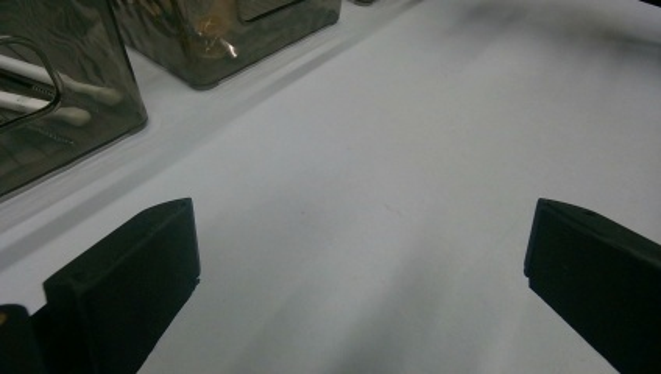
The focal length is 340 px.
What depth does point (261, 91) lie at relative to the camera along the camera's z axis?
0.216 m

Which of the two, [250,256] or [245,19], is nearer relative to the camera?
[250,256]

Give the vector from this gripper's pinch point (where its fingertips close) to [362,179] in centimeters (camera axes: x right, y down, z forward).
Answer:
(0.7, -1.1, 6.7)

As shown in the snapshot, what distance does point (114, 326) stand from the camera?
0.197ft

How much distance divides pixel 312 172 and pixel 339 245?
4.5cm

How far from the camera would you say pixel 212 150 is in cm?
18.1

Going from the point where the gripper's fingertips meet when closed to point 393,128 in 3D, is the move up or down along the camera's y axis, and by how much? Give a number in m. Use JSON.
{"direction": "up", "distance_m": 0.044}

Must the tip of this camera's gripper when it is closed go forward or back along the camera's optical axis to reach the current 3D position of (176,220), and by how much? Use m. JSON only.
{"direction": "back", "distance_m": 0.037}

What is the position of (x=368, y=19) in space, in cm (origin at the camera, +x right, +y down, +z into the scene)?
(3.4, -14.9, 30.0)

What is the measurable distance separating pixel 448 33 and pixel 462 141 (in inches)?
5.64

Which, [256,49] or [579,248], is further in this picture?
[256,49]

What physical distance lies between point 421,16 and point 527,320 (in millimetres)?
278

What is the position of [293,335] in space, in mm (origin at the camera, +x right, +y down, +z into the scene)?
(-14, 56, 128)

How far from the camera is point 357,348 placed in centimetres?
12.8

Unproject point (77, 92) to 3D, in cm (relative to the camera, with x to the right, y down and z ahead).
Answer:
(-11.1, -4.1, 14.7)

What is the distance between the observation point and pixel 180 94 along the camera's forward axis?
20.5 cm

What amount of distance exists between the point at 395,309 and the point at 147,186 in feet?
0.417

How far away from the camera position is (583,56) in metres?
0.304

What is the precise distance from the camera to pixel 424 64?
0.858 ft

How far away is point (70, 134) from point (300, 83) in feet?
0.428

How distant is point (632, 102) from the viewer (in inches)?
10.38

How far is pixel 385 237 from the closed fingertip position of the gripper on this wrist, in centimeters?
5.1

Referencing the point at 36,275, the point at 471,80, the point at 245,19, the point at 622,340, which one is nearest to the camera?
the point at 622,340

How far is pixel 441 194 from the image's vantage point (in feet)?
0.593

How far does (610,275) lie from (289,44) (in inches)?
9.49

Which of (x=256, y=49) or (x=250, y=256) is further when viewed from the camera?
(x=256, y=49)

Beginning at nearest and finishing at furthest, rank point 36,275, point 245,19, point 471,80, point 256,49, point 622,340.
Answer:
point 622,340, point 36,275, point 245,19, point 256,49, point 471,80
